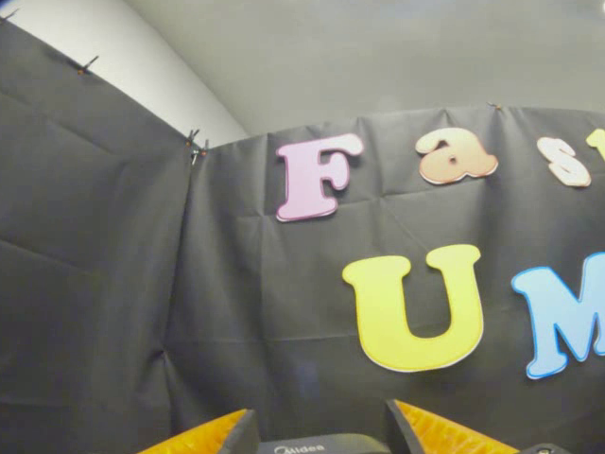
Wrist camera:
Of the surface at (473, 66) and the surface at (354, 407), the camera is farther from the surface at (473, 66).
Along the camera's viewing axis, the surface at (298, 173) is 43.3 inches out.
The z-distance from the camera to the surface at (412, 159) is 39.3 inches.
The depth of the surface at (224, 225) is 41.1 inches.
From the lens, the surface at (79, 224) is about 26.8 inches away.
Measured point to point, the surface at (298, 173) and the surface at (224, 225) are 13.4 inches apart.
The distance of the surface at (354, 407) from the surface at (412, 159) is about 35.7 inches.
